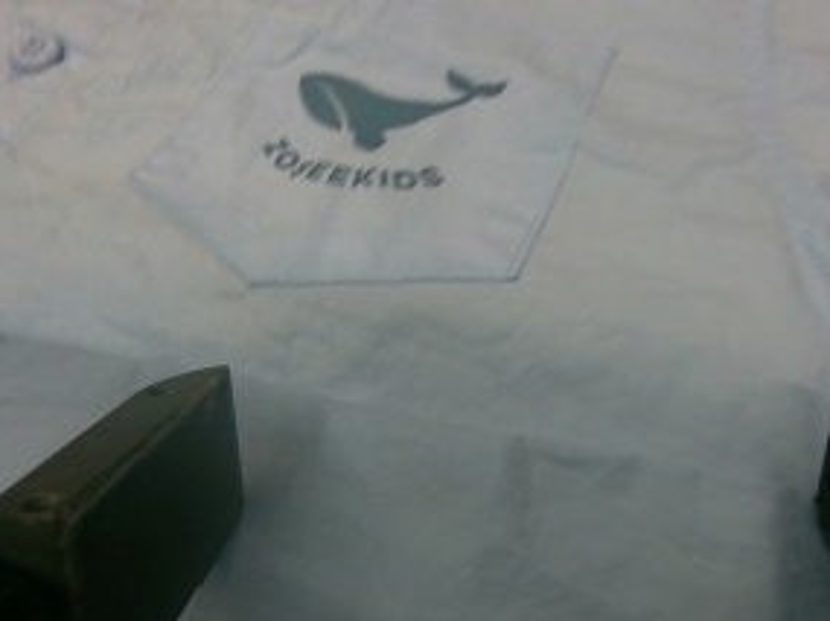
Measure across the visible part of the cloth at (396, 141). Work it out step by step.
Real size: about 8.8 cm
Edge pixels: (170, 141), (575, 141)
Size in the image = 575 - 170 = 405 px
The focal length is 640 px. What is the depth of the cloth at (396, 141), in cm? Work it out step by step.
Distance = focal length * real size / size in the image = 640 * 8.8 / 405 = 13.9 cm
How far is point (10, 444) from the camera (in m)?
0.10
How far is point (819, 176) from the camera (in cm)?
13.0
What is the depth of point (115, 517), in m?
0.06
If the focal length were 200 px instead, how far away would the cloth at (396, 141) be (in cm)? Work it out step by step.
Distance = focal length * real size / size in the image = 200 * 8.8 / 405 = 4.3 cm
